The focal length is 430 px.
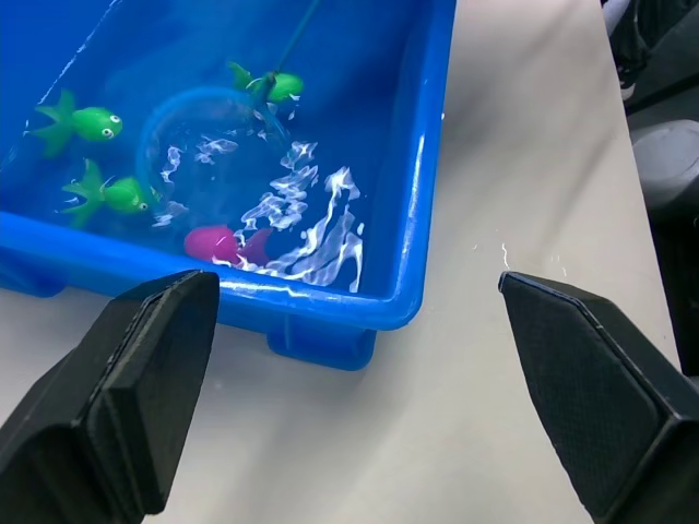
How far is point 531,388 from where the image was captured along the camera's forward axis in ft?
0.282

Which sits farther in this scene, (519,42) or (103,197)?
(519,42)

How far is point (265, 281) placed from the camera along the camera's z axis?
12.5 centimetres

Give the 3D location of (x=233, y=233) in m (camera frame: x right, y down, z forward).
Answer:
(-0.051, -0.013, 0.191)

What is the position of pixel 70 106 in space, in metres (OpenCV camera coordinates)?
(-0.133, -0.075, 0.204)

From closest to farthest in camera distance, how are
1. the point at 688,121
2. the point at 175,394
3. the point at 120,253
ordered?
the point at 175,394 < the point at 120,253 < the point at 688,121

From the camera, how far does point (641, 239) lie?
0.834 ft

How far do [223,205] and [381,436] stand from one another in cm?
12.3

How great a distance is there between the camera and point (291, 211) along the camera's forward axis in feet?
0.653

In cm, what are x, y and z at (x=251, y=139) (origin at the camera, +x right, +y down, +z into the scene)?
(-4.7, -6.1, 21.2)

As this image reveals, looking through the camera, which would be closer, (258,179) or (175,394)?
(175,394)

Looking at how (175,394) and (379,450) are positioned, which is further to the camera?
(379,450)

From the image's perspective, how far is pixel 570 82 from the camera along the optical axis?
12.21 inches

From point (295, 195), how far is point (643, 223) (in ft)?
0.707

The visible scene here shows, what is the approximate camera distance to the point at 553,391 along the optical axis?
0.078m

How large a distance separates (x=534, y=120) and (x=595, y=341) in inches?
10.31

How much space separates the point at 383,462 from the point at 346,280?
7.8 cm

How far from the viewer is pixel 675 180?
0.921 feet

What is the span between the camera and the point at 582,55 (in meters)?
0.326

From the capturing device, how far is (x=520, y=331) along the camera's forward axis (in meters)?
0.091

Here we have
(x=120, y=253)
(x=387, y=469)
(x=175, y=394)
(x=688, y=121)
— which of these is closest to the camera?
(x=175, y=394)

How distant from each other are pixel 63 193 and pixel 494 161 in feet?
0.767

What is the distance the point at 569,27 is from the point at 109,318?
399 millimetres
